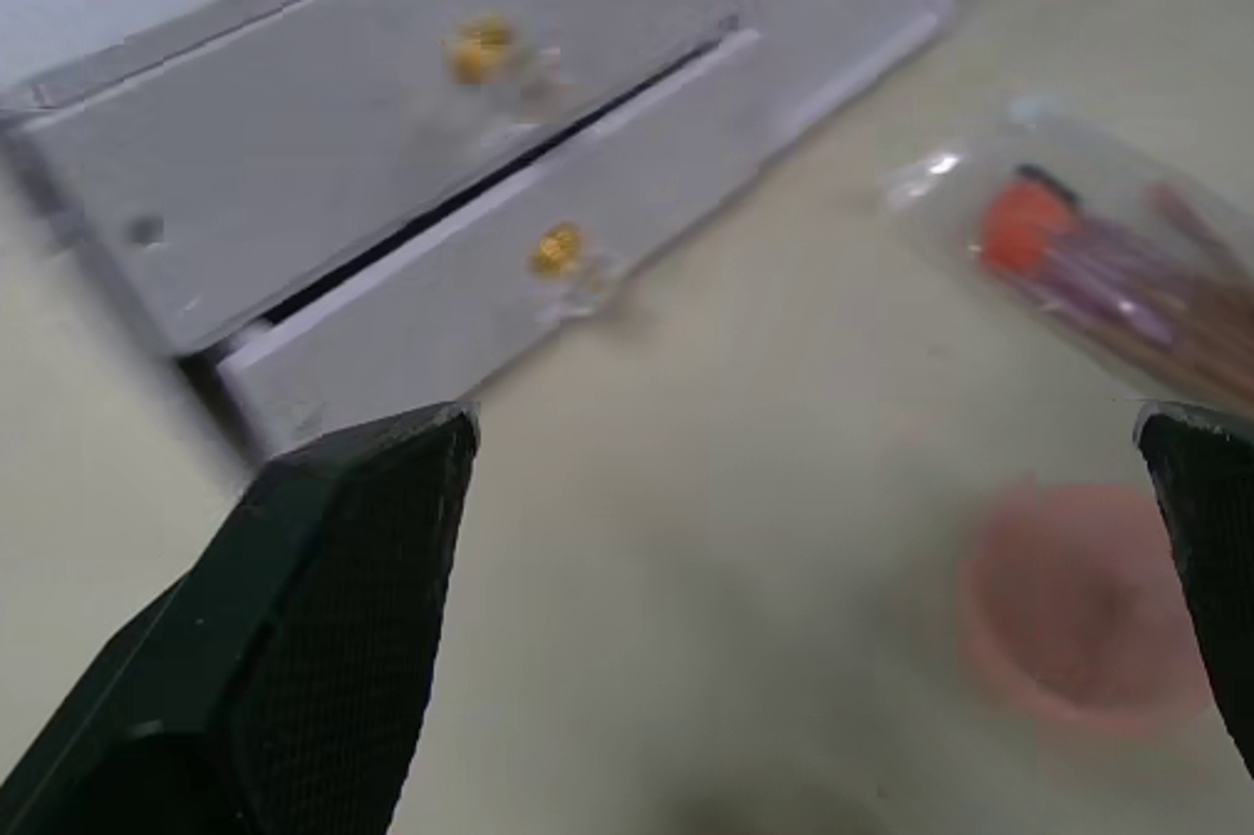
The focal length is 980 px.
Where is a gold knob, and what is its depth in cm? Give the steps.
Location: (556, 256)
Edge pixels: (546, 277), (573, 224)
Size in pixels = √((573 - 546)² + (277 - 224)²) = 59 px
Physical size ≈ 1.4 cm
Distance = focal length × physical size / size in pixels = 980 × 1.4 / 59 = 23.3 cm
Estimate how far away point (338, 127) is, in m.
0.172
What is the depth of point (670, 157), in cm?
24.7
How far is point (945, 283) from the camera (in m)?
0.274
